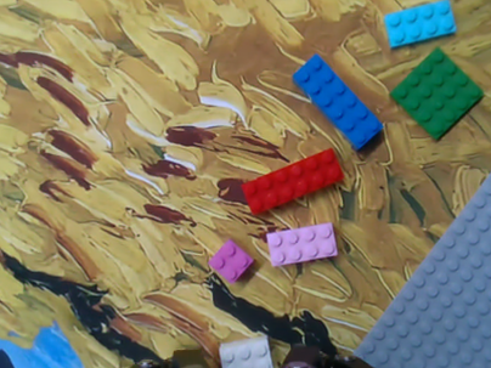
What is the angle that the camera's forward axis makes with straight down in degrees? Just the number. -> 5
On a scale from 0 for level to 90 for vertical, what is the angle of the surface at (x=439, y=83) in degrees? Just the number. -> 1
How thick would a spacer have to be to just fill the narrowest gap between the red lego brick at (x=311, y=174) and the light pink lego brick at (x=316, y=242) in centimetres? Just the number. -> 1
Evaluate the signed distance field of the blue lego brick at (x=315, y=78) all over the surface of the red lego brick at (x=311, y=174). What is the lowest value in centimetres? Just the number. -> 1
